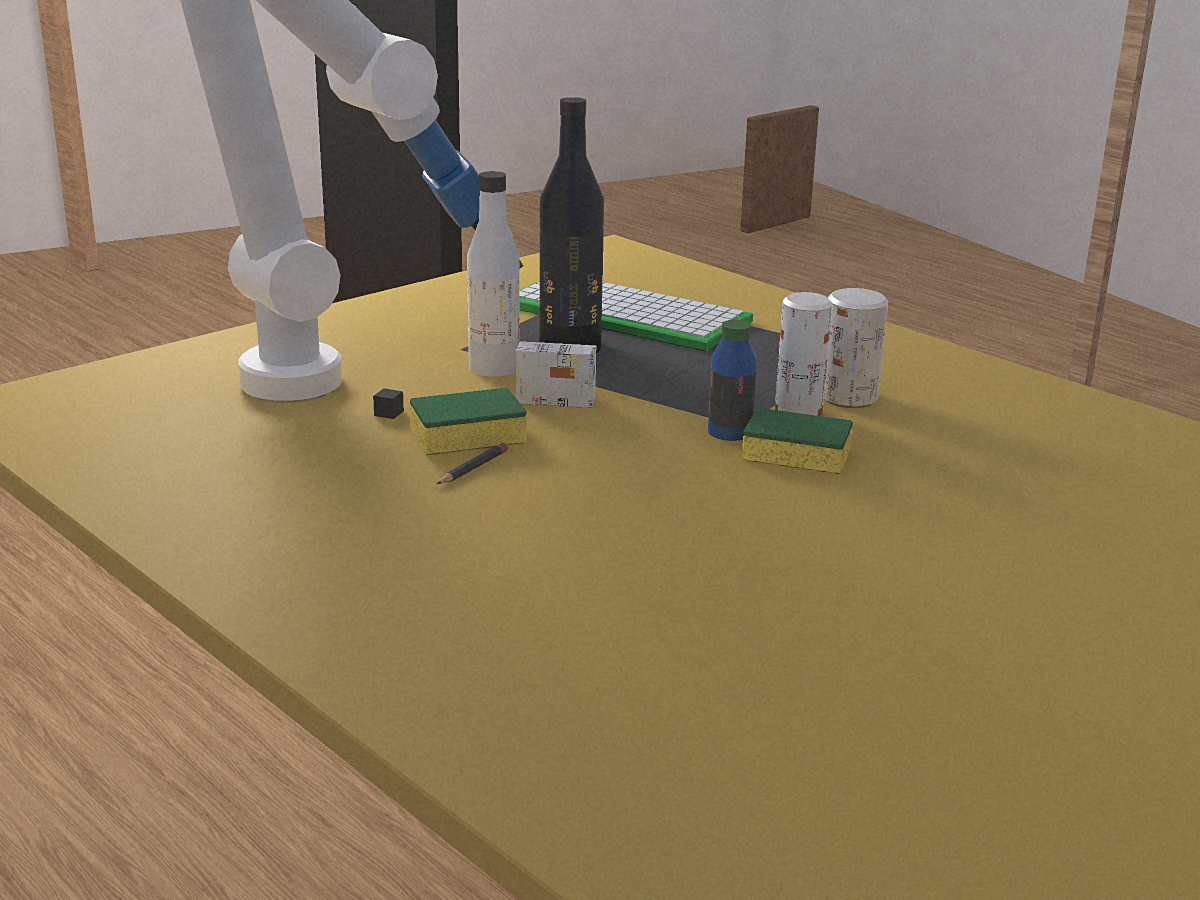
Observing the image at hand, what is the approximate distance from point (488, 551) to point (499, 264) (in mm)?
449

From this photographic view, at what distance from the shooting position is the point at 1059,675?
3.878ft

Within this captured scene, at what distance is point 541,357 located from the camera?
1640 mm

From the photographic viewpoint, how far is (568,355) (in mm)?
1635

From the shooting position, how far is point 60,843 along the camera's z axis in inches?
84.03

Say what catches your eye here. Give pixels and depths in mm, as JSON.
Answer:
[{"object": "sponge", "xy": [797, 440], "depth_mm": 1512}, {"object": "can", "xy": [855, 347], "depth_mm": 1640}]

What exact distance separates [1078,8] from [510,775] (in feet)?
13.143

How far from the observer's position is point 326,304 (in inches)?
64.67

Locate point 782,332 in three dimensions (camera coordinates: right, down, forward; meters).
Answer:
(0.197, -0.127, 1.609)

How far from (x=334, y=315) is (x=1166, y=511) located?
103.5cm

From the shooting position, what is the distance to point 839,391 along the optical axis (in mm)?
1666

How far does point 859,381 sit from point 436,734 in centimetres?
75.2

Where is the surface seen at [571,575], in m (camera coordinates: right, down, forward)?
(-0.025, 0.110, 1.313)

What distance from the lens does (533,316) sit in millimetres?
1934

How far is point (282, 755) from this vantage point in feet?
7.660

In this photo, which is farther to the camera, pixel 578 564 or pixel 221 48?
pixel 221 48

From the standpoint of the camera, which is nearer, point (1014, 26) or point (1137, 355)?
point (1137, 355)

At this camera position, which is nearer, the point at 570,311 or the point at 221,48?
the point at 221,48
